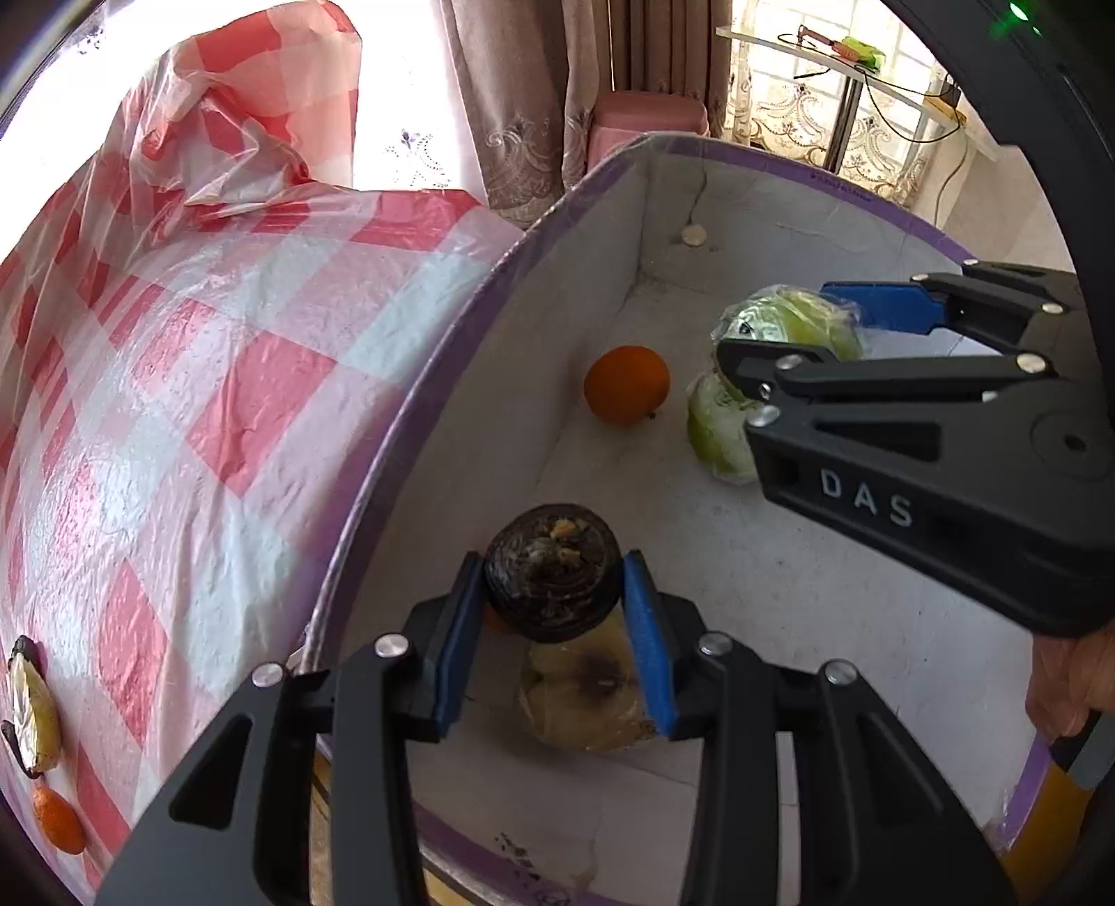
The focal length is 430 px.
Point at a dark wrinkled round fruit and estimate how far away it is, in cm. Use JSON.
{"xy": [551, 567], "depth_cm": 10.7}
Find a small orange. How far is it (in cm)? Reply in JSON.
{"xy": [628, 378], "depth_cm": 20.3}
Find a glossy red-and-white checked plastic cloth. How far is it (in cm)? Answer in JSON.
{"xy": [218, 325], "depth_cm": 14.8}
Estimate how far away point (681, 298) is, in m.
0.272
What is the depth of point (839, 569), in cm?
18.4
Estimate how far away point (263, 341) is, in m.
0.137
